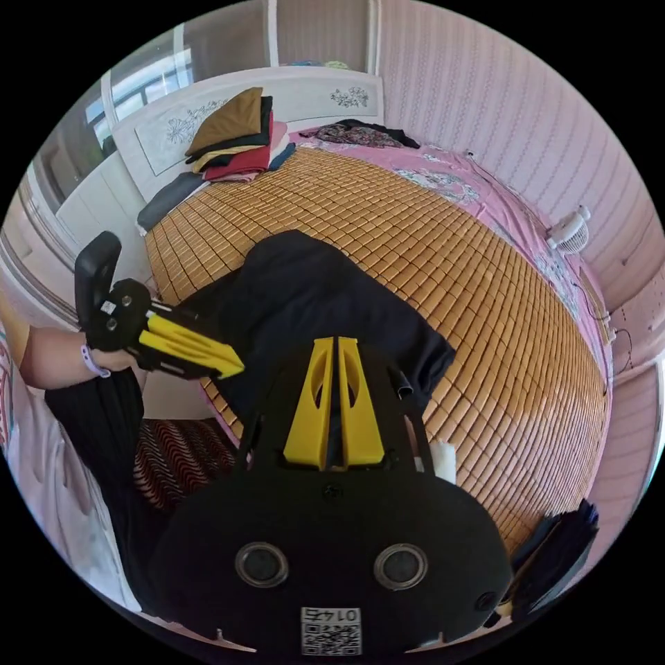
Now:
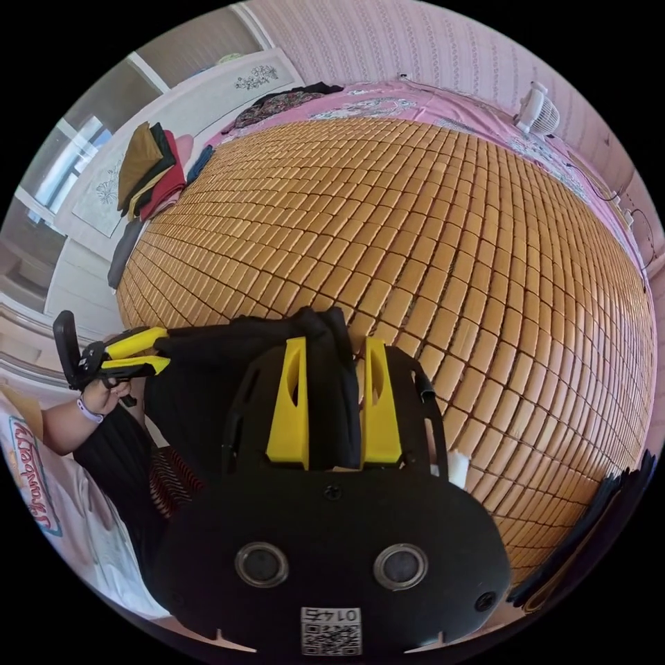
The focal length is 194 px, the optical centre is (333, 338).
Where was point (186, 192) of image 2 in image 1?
[262, 177]
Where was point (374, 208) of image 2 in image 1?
[447, 296]
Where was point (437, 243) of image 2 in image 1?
[478, 335]
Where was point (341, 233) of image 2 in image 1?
[426, 306]
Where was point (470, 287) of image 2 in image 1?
[489, 369]
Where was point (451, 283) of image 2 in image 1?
[480, 364]
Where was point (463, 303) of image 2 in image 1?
[484, 378]
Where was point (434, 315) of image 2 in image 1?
[469, 381]
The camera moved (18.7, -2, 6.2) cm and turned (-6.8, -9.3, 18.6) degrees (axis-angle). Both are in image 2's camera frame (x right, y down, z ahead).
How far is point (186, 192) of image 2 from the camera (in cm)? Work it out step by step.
Same point in image 1: (262, 177)
Lens distortion: too large to triangulate
Estimated depth ≈ 48.1 cm
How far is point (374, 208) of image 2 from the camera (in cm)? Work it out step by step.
Same point in image 1: (447, 296)
Lens distortion: too large to triangulate
Estimated depth ≈ 24.6 cm
